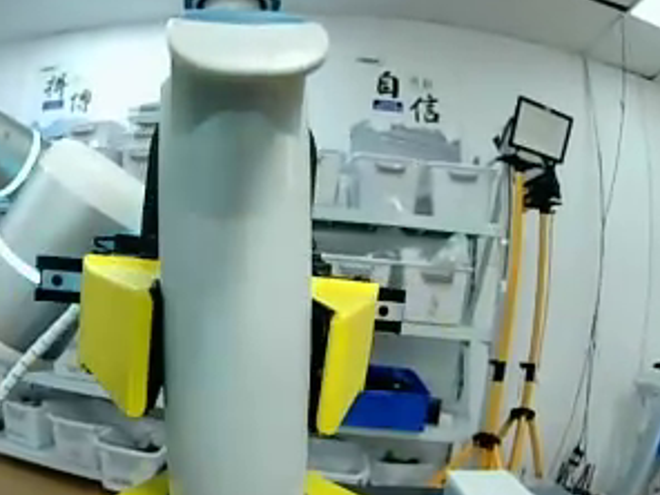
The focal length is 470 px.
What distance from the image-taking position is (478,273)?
2.200 m

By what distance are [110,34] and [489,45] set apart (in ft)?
7.508

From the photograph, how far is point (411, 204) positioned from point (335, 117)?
2.629 feet

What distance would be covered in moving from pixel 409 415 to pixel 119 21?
275.5 centimetres

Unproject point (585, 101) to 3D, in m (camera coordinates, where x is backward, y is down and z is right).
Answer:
(-2.491, -0.917, 1.592)

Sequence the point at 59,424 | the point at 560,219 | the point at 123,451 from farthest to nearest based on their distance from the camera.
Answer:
the point at 560,219 > the point at 59,424 > the point at 123,451

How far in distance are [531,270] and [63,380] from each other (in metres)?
2.373

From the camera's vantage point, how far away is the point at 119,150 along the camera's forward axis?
192.2 centimetres

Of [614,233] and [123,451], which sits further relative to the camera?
[614,233]

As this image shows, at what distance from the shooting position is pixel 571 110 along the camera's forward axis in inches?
97.69

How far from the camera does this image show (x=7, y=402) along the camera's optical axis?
1.851 meters

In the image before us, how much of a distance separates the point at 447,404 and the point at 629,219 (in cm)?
157.6

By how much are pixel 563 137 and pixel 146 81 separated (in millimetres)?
2187

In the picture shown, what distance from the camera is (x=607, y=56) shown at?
2.446 metres

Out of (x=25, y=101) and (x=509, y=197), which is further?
(x=25, y=101)

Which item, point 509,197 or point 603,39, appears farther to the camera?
point 603,39

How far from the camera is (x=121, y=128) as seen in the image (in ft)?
6.412

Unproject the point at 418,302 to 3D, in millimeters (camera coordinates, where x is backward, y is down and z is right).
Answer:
(-1792, 203, 343)

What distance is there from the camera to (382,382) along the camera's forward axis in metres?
2.125

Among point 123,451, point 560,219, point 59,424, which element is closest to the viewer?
point 123,451

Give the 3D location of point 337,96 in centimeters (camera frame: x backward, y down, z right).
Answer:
(-246.3, -81.2, 6.3)

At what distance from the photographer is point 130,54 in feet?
8.203

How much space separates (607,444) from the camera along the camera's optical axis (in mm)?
2299
